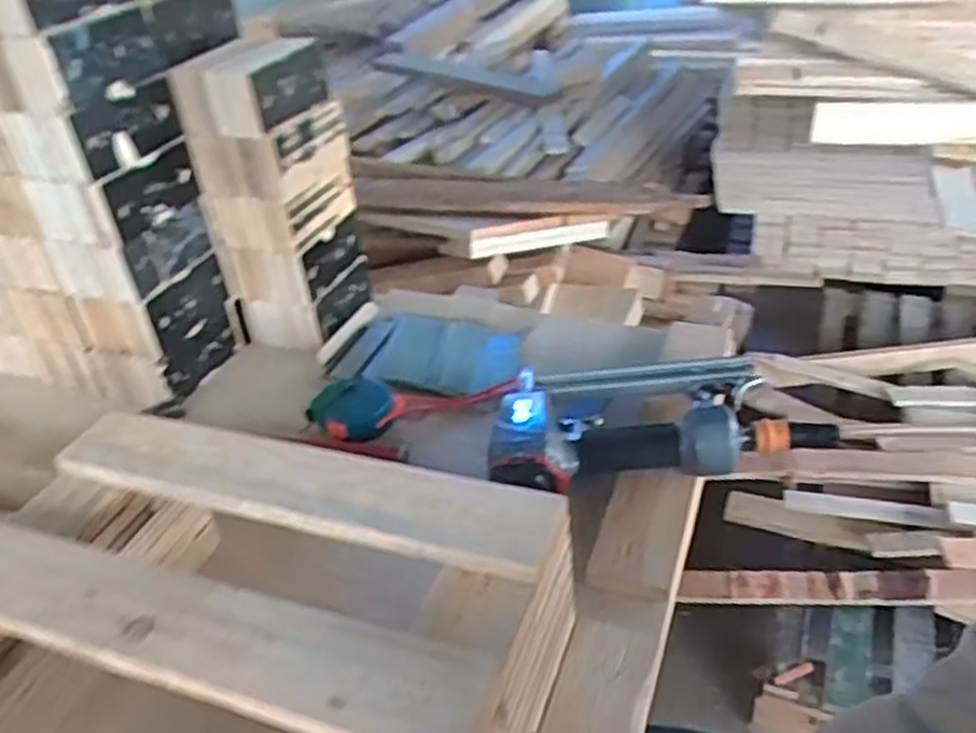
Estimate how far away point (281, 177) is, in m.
0.80
